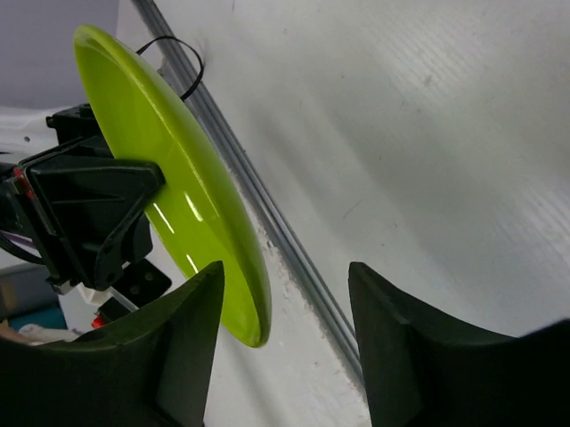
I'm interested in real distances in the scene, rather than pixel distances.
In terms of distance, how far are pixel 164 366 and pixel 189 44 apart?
49.5 cm

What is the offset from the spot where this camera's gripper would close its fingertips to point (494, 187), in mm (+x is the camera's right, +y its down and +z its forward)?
(130, -41, 69)

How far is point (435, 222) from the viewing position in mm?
254

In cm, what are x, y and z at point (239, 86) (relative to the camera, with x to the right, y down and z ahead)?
(-5.9, -15.1, 40.9)

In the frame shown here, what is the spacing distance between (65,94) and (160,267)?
0.413m

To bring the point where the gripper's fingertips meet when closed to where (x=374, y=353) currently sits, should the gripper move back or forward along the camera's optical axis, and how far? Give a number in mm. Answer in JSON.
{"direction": "back", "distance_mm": 42}

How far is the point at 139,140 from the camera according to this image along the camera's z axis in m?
0.196

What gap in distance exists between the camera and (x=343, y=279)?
34.3 centimetres

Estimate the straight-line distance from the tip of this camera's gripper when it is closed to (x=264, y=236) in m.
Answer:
0.278

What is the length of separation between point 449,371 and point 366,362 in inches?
2.51

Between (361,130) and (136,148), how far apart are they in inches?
6.82

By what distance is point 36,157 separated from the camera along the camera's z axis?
0.219 meters

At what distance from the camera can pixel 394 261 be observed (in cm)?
29.1

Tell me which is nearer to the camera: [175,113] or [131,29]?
[175,113]

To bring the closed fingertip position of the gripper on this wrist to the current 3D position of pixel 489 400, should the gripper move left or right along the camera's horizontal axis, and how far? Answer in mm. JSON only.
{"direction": "right", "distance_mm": 32}

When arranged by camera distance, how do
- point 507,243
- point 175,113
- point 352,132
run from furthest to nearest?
point 352,132 > point 507,243 > point 175,113

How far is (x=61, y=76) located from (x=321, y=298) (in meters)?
0.672

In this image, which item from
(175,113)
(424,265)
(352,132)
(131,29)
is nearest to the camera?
(175,113)

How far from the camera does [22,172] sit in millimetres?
210

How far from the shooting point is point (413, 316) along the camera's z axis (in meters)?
0.086

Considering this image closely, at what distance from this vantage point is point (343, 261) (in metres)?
0.337

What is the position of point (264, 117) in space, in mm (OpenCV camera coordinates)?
(-28, -108, 385)

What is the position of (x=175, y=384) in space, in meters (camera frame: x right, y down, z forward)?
(-0.028, 0.041, 0.085)

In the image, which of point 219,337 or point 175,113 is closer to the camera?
point 175,113

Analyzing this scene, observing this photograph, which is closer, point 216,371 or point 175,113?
point 175,113

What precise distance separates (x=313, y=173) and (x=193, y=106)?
24.2 cm

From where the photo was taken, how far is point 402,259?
283mm
